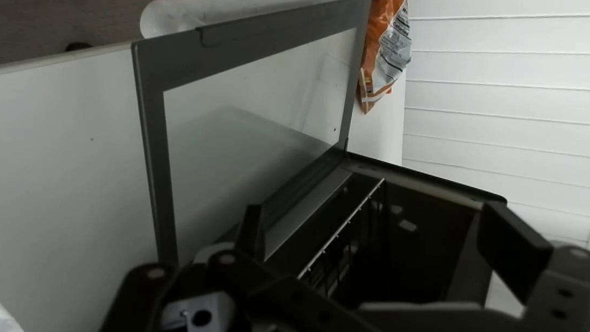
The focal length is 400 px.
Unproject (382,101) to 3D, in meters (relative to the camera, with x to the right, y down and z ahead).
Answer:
(0.135, -0.098, 0.613)

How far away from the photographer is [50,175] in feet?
0.69

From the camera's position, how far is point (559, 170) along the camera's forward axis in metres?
1.03

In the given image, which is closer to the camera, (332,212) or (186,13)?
(186,13)

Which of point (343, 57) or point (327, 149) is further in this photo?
point (327, 149)

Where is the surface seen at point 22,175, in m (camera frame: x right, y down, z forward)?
(-0.135, 0.005, 0.198)

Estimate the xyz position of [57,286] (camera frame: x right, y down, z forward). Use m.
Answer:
(-0.134, 0.068, 0.225)

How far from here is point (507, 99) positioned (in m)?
1.03

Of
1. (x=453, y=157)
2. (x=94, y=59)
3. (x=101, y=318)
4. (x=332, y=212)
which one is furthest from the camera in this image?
(x=453, y=157)

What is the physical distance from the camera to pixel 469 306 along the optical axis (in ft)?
0.32

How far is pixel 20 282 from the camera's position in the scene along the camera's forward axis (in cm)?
20.7

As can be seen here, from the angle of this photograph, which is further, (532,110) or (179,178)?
(532,110)

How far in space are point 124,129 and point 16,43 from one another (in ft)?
2.44

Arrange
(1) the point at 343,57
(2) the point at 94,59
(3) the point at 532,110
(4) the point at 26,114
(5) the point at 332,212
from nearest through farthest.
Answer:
1. (4) the point at 26,114
2. (2) the point at 94,59
3. (1) the point at 343,57
4. (5) the point at 332,212
5. (3) the point at 532,110

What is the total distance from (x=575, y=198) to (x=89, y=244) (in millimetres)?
1176

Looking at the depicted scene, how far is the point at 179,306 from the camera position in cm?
10.8

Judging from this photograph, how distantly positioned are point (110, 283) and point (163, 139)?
0.11 meters

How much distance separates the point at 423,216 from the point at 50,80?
35.4 centimetres

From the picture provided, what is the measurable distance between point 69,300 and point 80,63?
5.34 inches

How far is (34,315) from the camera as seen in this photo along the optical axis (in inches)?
8.53

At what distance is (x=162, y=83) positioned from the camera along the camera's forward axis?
194 millimetres

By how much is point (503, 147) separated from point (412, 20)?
0.42m

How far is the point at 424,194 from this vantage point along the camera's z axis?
0.42 m
